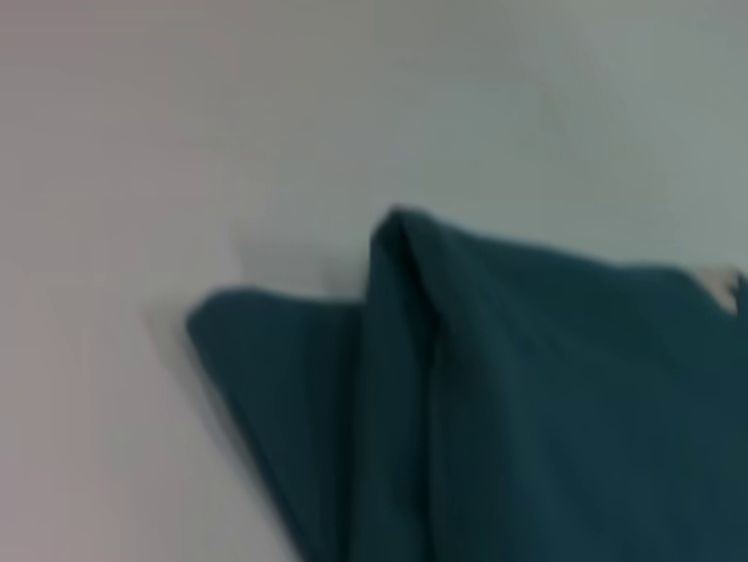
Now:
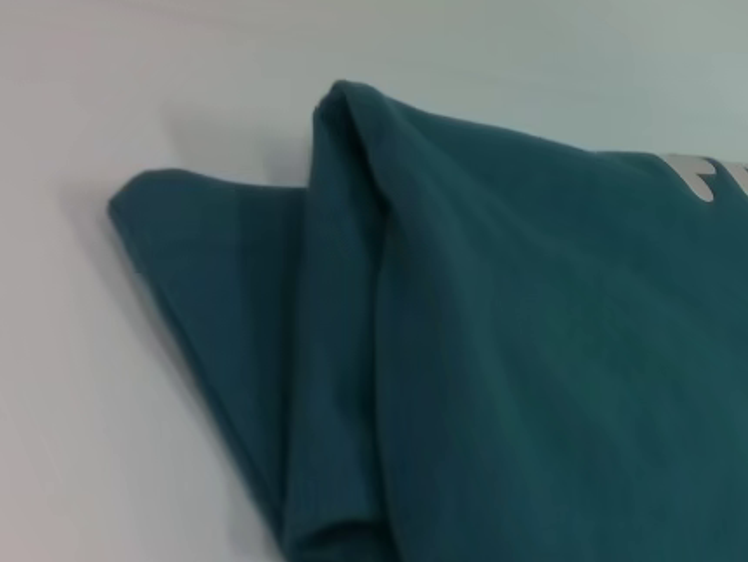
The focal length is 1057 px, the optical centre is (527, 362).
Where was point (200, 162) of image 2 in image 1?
[267, 280]
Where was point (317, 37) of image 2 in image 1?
[369, 164]
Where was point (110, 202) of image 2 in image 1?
[188, 319]
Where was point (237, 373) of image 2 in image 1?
[303, 474]
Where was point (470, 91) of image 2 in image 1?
[508, 211]
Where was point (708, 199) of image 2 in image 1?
[733, 309]
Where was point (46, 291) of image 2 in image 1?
[132, 399]
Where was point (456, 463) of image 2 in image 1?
[503, 559]
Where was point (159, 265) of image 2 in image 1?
[232, 375]
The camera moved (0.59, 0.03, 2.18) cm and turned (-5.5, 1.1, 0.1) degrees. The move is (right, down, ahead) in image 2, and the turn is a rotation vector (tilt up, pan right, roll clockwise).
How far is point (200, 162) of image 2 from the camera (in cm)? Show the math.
Same point in image 1: (267, 280)
Lens distortion: small
With the camera's turn undone = (267, 280) rotated by (5.5, -1.1, -0.1) degrees = (242, 177)
Parallax in x = 242 - 200 = 42 px
Pixels from centre = 242 - 527 = -285 px
Depth = (focal length · move right - pixels from centre · move ahead) / parallax = (1057 · 0.59 - (-285) · 2.18) / 42 = (623.63 - (-621.3)) / 42 = 1244.93 / 42 = 29.6 cm
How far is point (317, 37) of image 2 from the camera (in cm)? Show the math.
Same point in image 1: (369, 164)
Lens distortion: small
With the camera's turn undone = (369, 164) rotated by (5.5, -1.1, -0.1) degrees = (344, 56)
Parallax in x = 344 - 317 = 27 px
Pixels from centre = 344 - 527 = -183 px
Depth = (focal length · move right - pixels from centre · move ahead) / parallax = (1057 · 0.59 - (-183) · 2.18) / 27 = (623.63 - (-398.94)) / 27 = 1022.57 / 27 = 37.9 cm
